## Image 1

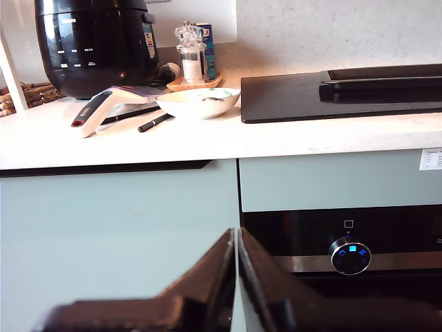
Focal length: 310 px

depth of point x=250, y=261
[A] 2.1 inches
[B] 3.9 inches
[B] 3.9 inches
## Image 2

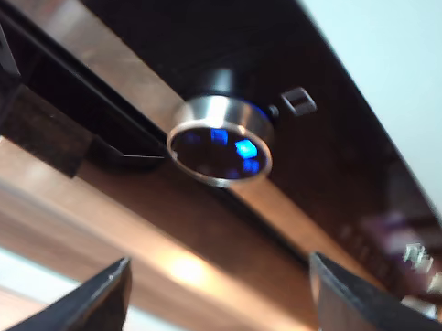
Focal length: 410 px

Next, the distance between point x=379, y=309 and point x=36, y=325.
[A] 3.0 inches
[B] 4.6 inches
[A] 3.0 inches
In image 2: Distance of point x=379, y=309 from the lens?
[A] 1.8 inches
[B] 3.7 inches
[B] 3.7 inches
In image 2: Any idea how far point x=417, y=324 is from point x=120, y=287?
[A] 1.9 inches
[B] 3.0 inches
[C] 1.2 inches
[B] 3.0 inches
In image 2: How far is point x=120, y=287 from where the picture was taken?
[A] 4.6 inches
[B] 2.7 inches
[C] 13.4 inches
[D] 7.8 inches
[A] 4.6 inches
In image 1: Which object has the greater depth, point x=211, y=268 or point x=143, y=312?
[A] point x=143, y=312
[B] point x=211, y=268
[B] point x=211, y=268
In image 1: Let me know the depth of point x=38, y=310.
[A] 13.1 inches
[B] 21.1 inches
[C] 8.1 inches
[B] 21.1 inches
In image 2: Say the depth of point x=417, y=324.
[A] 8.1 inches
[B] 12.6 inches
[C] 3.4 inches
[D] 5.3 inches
[C] 3.4 inches
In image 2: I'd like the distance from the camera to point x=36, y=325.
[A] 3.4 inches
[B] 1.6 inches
[A] 3.4 inches
